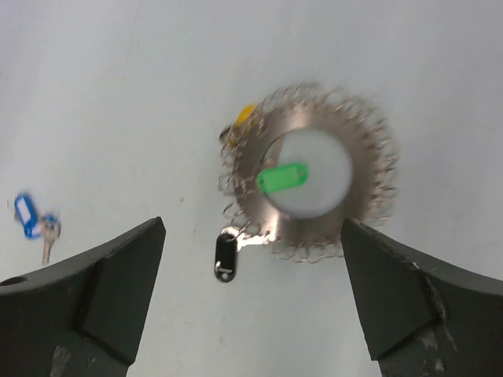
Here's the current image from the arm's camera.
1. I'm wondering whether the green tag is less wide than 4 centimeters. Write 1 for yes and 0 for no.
1
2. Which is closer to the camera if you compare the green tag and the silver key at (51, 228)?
The green tag.
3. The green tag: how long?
5.3 centimeters.
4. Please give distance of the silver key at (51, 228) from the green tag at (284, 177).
29.2 centimeters.
